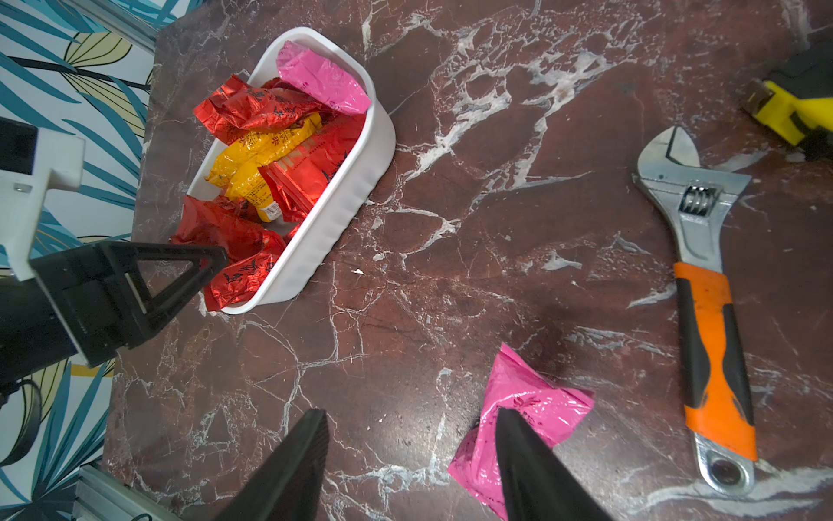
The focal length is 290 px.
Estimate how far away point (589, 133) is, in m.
0.22
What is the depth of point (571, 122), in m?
0.23
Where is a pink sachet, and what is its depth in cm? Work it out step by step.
Position in the image: (308, 71)
Edge pixels: (314, 97), (333, 63)
Span in the image = sqrt((333 - 314)**2 + (97 - 63)**2) = 39 px
Actual span ~ 2.8 cm
Depth = focal length * actual span / span in the image = 290 * 2.8 / 39 = 20.8 cm
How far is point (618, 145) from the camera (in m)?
0.21
